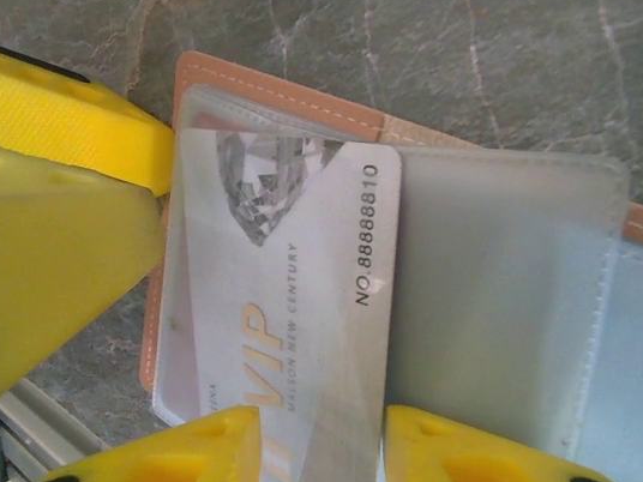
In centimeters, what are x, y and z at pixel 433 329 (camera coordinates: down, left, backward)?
(1.6, -2.1, -8.7)

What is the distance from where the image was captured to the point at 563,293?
75 mm

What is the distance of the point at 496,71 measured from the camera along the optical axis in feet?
0.25

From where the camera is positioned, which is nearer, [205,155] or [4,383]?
[4,383]

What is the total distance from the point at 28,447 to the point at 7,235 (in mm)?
263

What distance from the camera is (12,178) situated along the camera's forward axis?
0.219ft

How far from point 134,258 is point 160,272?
0.06 metres

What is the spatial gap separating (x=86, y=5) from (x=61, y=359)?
0.476 ft

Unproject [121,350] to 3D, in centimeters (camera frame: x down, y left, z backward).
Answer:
(4.0, 7.3, -17.1)

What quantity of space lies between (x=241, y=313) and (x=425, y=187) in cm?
5.3

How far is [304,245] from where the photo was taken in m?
0.10

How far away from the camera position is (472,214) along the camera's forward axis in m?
0.08

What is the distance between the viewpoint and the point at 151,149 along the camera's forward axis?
0.12 m

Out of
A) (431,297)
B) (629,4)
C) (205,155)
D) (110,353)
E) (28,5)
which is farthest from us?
(110,353)

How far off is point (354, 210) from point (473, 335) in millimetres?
31

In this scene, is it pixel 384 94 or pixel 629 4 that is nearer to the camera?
pixel 629 4

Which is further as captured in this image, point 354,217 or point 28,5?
point 28,5

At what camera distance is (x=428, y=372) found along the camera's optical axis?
0.293 feet

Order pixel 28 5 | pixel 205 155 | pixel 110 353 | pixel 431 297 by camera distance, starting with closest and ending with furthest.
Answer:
pixel 431 297 < pixel 205 155 < pixel 28 5 < pixel 110 353

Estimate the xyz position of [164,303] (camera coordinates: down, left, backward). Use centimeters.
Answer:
(1.8, 4.4, -13.0)

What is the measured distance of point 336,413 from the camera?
0.328 ft

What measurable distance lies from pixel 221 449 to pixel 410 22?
78 millimetres

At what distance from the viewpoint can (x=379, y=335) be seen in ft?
0.29
